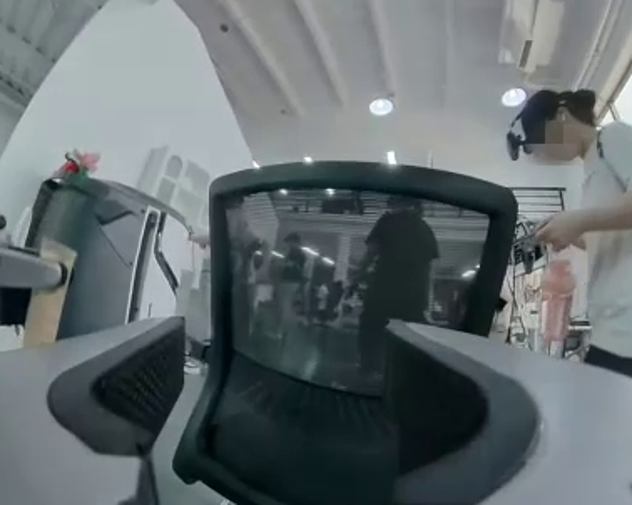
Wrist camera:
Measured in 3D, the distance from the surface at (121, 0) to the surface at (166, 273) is 170.4 cm.
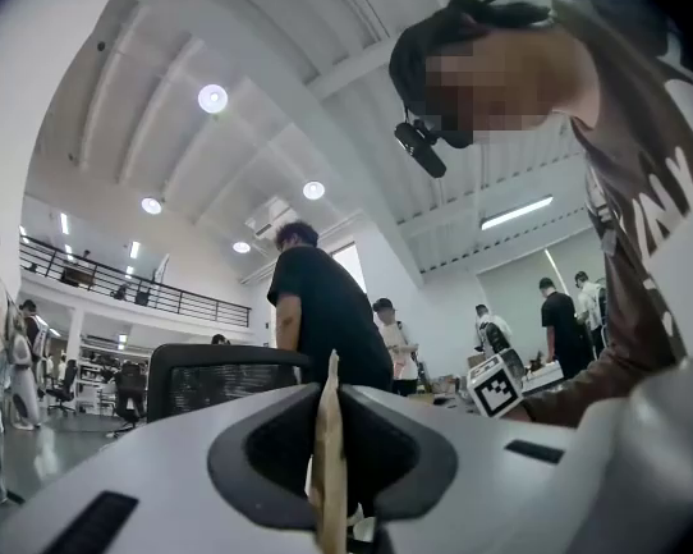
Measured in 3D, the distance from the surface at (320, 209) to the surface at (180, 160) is 405.1 cm.
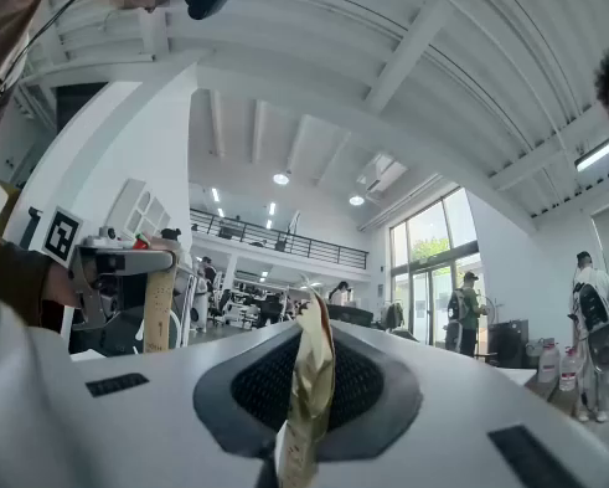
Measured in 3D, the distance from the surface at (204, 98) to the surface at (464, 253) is 858.6 cm.
